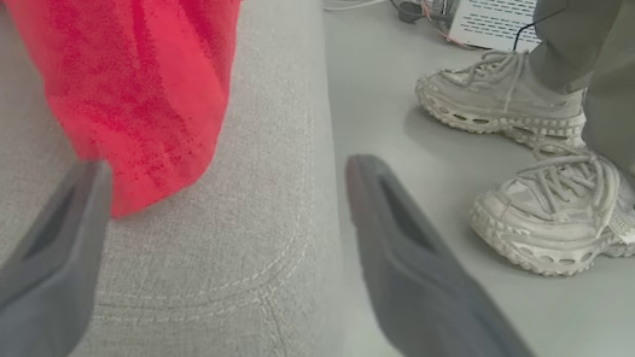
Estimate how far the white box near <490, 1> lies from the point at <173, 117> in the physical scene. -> roughly 112.9 centimeters
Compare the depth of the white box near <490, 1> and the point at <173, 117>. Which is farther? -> the white box near <490, 1>
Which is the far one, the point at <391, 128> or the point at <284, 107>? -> The point at <391, 128> is farther.
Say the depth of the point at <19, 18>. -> It's roughly 20.6 centimeters from the lens.
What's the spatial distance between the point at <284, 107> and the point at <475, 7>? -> The distance is about 99.8 centimeters.
